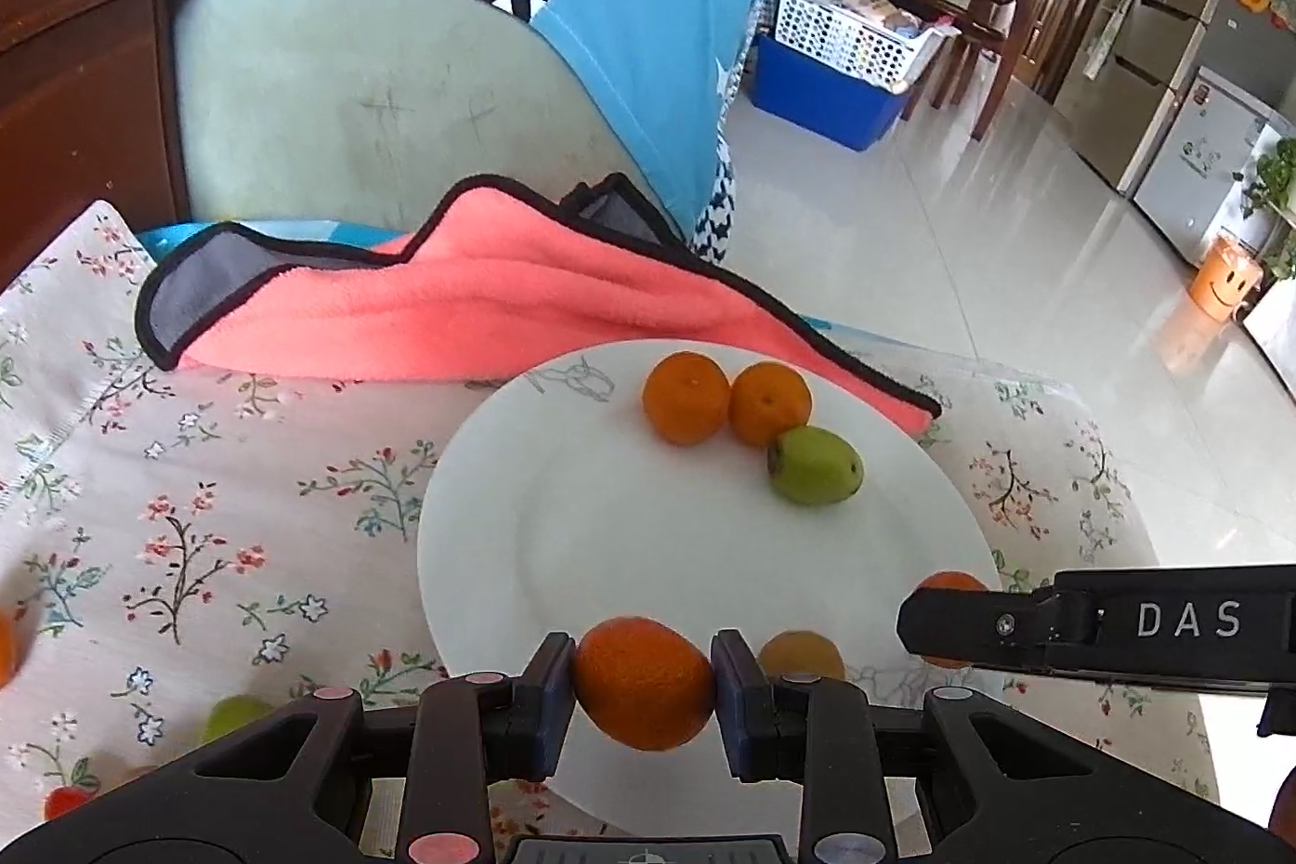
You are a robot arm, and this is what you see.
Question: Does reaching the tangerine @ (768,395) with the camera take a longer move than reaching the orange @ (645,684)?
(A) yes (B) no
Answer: (A) yes

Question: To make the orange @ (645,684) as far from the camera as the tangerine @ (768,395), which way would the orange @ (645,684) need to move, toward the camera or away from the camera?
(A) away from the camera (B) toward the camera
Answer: (A) away from the camera

